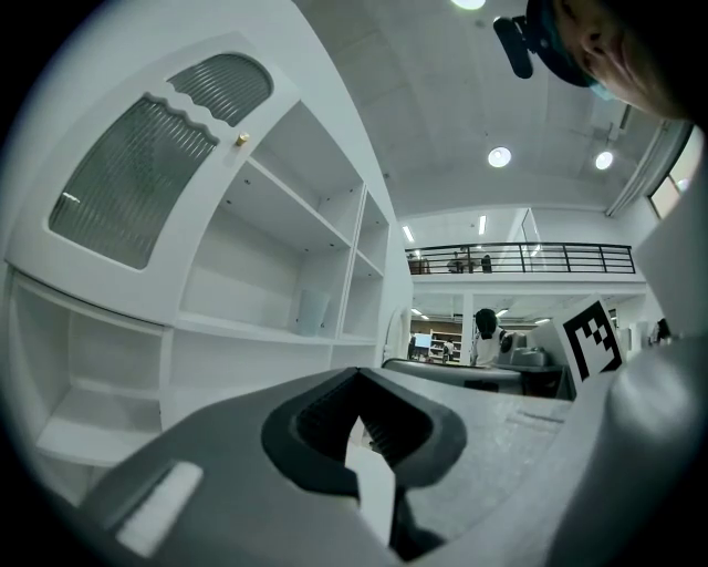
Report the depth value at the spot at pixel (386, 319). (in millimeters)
about 1496 mm

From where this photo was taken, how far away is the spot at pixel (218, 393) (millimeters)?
about 372 mm

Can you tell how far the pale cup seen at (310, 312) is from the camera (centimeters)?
about 45.3 cm

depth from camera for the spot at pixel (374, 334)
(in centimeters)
about 72.4 cm

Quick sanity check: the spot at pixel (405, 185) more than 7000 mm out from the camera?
nope

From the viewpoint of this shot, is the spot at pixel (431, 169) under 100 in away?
nope

